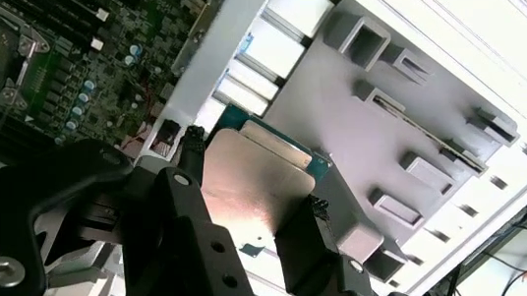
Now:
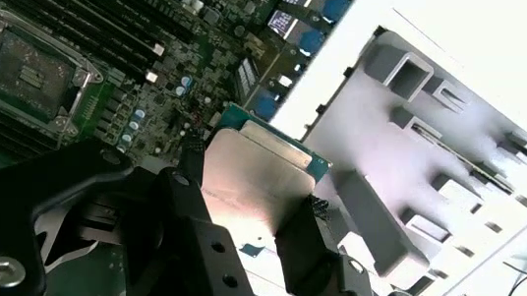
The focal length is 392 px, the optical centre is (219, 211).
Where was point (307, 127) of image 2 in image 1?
[267, 102]
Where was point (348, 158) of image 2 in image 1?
[311, 135]
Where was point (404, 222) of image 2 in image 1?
[372, 203]
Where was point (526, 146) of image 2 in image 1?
[494, 120]
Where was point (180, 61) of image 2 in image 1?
[128, 29]
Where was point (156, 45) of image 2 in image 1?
[100, 10]
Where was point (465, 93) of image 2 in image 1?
[429, 64]
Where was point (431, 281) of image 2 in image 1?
[400, 264]
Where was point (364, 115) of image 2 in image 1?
[325, 88]
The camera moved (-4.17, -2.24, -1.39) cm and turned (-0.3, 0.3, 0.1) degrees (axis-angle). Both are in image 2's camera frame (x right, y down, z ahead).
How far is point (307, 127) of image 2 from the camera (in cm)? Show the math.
Same point in image 1: (267, 102)
Lens distortion: small
With the camera's turn undone = (267, 102) rotated by (0.3, -0.3, -0.1) degrees = (265, 100)
Parallax in x = 265 - 307 = -42 px
Pixels from centre = 265 - 219 = 46 px
Depth = (focal length * move right - pixels from centre * move ahead) / parallax = (392 * (-4.17) - 46 * (-1.39)) / (-42) = (-1634.64 - (-63.94)) / (-42) = -1570.7 / (-42) = 37.4 cm
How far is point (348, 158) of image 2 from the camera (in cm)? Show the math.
Same point in image 1: (311, 135)
Lens distortion: small
With the camera's turn undone = (311, 135) rotated by (0.3, -0.3, -0.1) degrees = (309, 133)
Parallax in x = 309 - 348 = -39 px
Pixels from centre = 309 - 219 = 90 px
Depth = (focal length * move right - pixels from centre * move ahead) / parallax = (392 * (-4.17) - 90 * (-1.39)) / (-39) = (-1634.64 - (-125.1)) / (-39) = -1509.54 / (-39) = 38.7 cm
